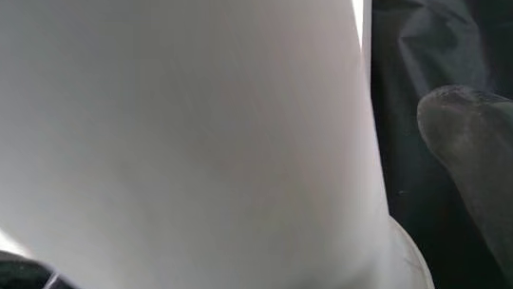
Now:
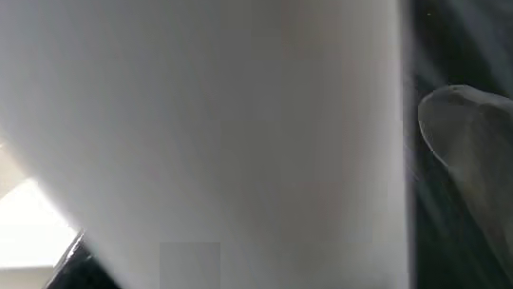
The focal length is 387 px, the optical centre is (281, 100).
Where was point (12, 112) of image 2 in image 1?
out of view
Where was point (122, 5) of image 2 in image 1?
out of view
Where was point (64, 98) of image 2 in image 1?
out of view
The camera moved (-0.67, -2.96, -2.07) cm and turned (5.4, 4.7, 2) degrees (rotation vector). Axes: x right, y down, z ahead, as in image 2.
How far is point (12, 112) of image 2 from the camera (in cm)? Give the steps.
In image 1: out of view, so can't triangulate
Estimated depth ≈ 7.2 cm
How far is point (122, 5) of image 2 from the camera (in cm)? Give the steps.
In image 1: out of view, so can't triangulate
Estimated depth ≈ 6.3 cm
